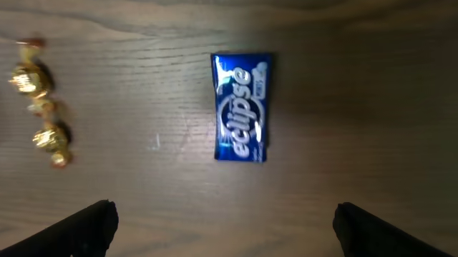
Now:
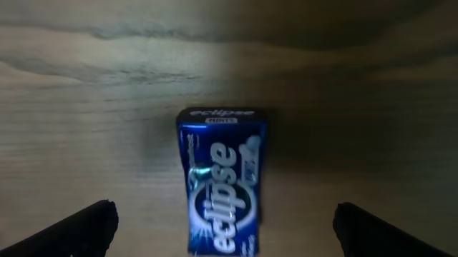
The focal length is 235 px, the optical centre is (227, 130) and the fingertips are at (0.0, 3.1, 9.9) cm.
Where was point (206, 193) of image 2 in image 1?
[229, 106]
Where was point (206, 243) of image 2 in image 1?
[228, 149]
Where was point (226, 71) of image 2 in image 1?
[244, 26]
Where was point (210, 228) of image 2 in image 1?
[231, 136]
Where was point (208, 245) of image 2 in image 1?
[229, 151]
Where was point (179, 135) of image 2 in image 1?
[212, 62]
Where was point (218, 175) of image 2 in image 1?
[238, 91]
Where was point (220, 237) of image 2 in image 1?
[238, 143]
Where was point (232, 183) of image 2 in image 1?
[247, 98]
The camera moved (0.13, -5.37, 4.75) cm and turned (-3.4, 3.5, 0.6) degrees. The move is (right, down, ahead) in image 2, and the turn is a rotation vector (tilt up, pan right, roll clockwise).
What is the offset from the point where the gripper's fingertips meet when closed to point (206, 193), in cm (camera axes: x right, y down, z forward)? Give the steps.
Same point in image 1: (229, 106)
Lens distortion: small
Without the rotation = (229, 106) rotated by (3.4, -3.5, -0.6) degrees = (214, 92)
Disparity in y = 92 - 193 = -101 px
Pixels from centre = 92 - 130 = -38 px
Depth = (focal length * move down - pixels from centre * move ahead) / disparity = (235 * (-5.37) - (-38) * 4.75) / (-101) = (-1261.95 - (-180.5)) / (-101) = -1081.45 / (-101) = 10.7 cm
Right of the camera = (x - centre x) * depth / focal length = (206 - 227) * 10.7 / 235 = -1.0 cm
Down from the camera = (y - centre y) * depth / focal length = (193 - 130) * 10.7 / 235 = 2.9 cm
From the fingertips = (right, down, depth) - fingertips = (-1.0, 2.9, 10.7) - (0.0, 3.1, 9.9) = (-1.0, -0.2, 0.8) cm
Would closing now pinch that exact spot? maybe
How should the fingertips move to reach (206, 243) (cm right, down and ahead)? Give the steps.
Same point in image 1: (228, 149)
Lens distortion: small
Without the rotation = (228, 149) rotated by (3.4, -3.5, -0.6) degrees = (214, 135)
Disparity in y = 135 - 243 = -108 px
Pixels from centre = 135 - 130 = 5 px
Depth = (focal length * move down - pixels from centre * move ahead) / disparity = (235 * (-5.37) - 5 * 4.75) / (-108) = (-1261.95 - 23.75) / (-108) = -1285.7 / (-108) = 11.9 cm
Right of the camera = (x - centre x) * depth / focal length = (206 - 227) * 11.9 / 235 = -1.1 cm
Down from the camera = (y - centre y) * depth / focal length = (243 - 130) * 11.9 / 235 = 5.7 cm
From the fingertips = (right, down, depth) - fingertips = (-1.1, 5.7, 11.9) - (0.0, 3.1, 9.9) = (-1.1, 2.6, 2.0) cm
Would closing now pinch that exact spot? no
